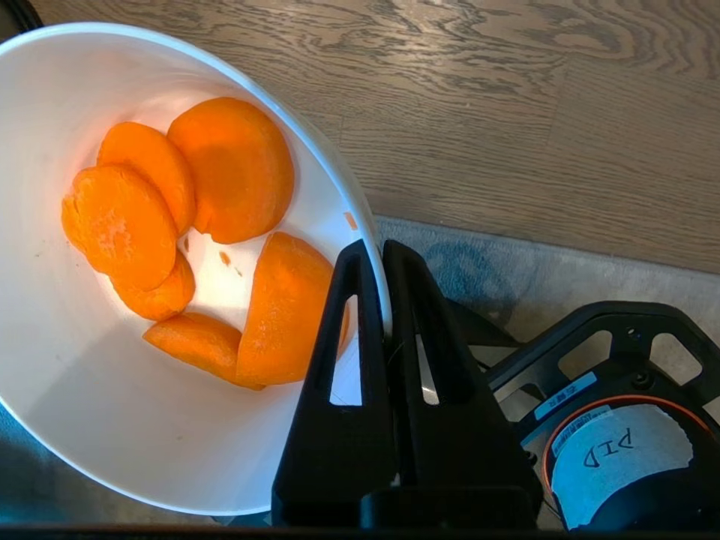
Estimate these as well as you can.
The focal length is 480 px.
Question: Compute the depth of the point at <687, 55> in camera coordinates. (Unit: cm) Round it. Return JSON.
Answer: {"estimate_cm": 68}

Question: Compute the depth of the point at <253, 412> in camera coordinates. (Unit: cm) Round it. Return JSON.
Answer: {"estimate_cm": 16}

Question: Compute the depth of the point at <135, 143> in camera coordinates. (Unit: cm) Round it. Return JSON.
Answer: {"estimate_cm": 14}

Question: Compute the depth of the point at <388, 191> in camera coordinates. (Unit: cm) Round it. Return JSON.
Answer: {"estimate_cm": 78}

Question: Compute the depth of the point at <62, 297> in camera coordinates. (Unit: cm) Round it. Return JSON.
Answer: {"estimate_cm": 15}

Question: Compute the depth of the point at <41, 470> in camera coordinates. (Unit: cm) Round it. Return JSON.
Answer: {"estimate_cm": 100}

